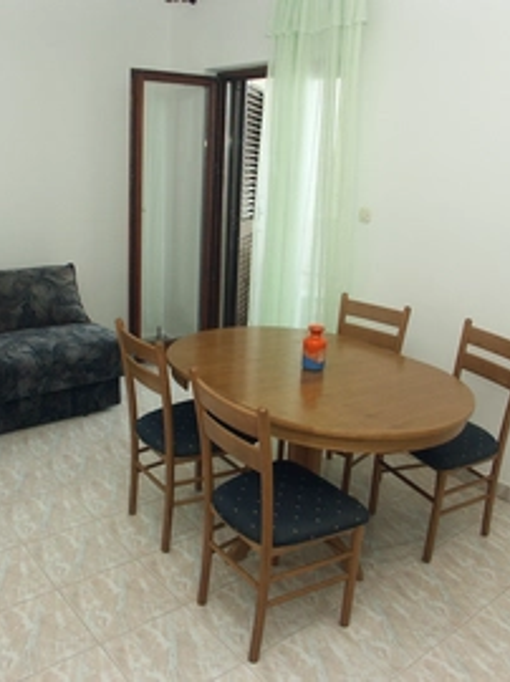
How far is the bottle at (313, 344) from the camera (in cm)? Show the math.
Edge pixels: (315, 323), (314, 371)
True span ~ 18.8 cm
Span in pixels = sqrt((315 - 314)**2 + (371 - 323)**2) = 48 px
Focal length ~ 730 px
Depth = focal length * true span / span in pixels = 730 * 18.8 / 48 = 285.9 cm
